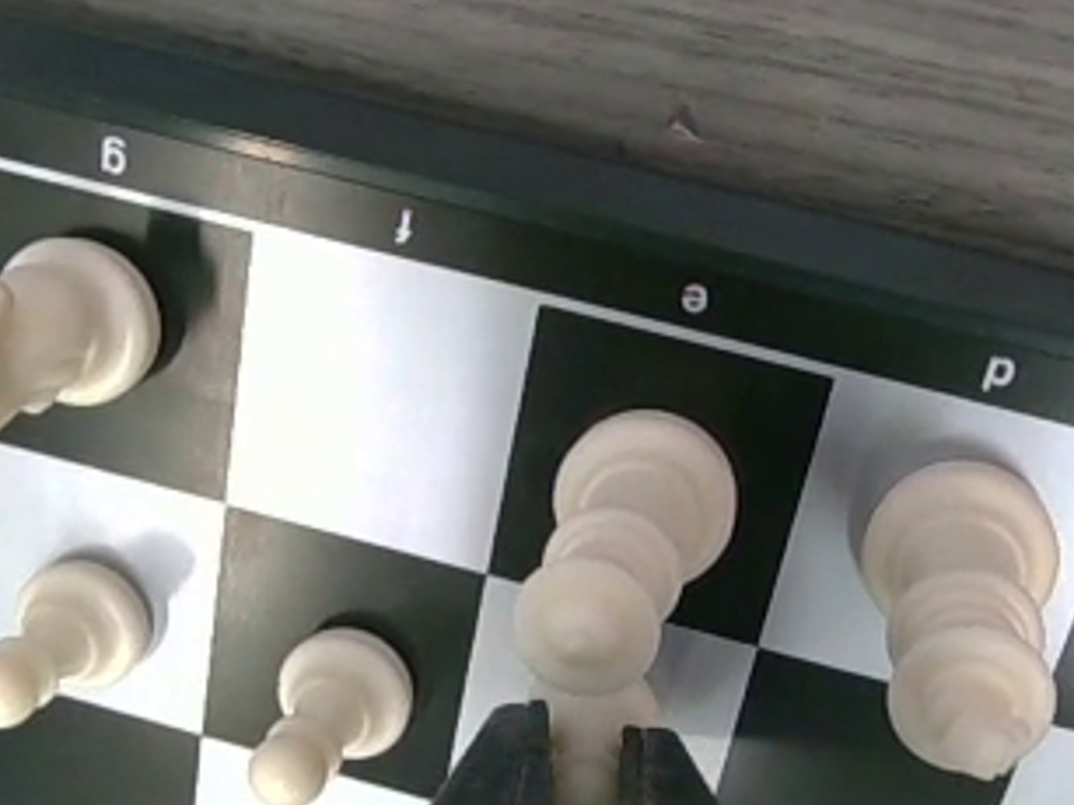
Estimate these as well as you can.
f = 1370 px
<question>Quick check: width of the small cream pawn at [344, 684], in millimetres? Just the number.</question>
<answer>14</answer>
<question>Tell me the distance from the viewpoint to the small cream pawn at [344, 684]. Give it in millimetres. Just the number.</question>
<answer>156</answer>
